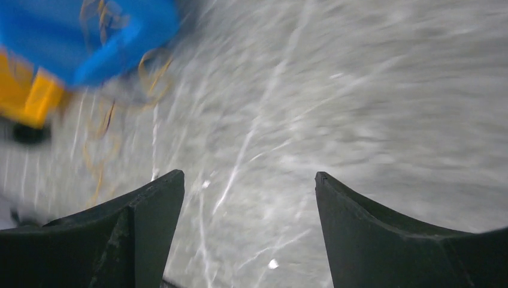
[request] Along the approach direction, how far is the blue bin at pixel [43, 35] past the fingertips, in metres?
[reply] It's 0.193 m.
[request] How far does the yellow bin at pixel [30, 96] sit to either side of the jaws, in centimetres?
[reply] From here, 33.2 cm to the left.
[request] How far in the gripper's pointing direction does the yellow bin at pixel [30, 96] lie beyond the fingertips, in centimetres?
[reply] 21.4 cm along the approach axis.
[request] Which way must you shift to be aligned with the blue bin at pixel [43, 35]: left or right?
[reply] Pretty sure it's left.
